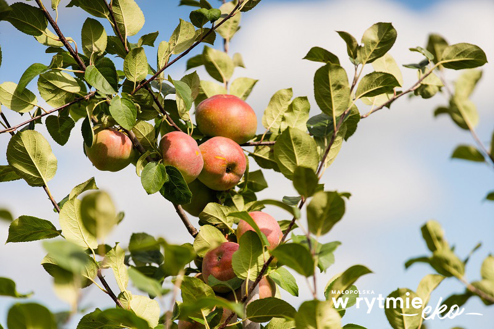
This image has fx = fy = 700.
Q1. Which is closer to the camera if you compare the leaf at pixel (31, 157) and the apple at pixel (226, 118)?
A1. the leaf

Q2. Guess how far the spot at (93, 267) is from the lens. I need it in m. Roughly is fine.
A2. 0.70 m

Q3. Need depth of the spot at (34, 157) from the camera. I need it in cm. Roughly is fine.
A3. 71 cm

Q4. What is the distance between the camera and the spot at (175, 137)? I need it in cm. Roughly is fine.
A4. 78 cm

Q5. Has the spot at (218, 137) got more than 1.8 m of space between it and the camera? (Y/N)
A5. N

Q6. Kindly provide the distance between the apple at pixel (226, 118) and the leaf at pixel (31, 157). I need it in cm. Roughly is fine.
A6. 24 cm

